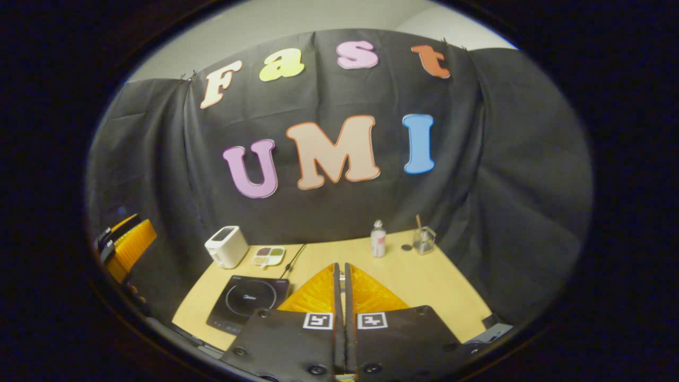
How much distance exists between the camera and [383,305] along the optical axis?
7.7 cm

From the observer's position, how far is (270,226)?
810mm

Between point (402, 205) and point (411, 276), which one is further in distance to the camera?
point (402, 205)

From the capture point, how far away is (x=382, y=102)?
59.9 cm

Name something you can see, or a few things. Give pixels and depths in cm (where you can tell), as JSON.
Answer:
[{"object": "small bottle", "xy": [377, 240], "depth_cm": 66.0}, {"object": "wooden table", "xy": [451, 286], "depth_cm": 42.1}, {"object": "white toaster", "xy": [226, 246], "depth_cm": 58.8}, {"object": "glass jar", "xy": [424, 240]}]

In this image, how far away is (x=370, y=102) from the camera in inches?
23.60

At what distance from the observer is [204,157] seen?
0.591 m

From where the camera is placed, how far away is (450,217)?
0.830 m

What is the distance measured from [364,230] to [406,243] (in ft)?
0.749

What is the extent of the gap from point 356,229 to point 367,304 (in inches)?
30.67

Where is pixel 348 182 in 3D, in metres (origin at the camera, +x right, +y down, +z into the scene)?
(0.037, -0.062, 0.742)

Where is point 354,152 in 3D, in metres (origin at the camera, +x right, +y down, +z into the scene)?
(0.058, -0.202, 0.688)

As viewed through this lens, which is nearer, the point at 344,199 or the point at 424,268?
the point at 424,268

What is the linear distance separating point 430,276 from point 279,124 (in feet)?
2.997

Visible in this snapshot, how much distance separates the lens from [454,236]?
2.772 feet

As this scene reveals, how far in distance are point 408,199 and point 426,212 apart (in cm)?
14.1

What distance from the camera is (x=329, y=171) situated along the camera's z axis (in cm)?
71.5

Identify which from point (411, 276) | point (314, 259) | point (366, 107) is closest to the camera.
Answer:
point (411, 276)
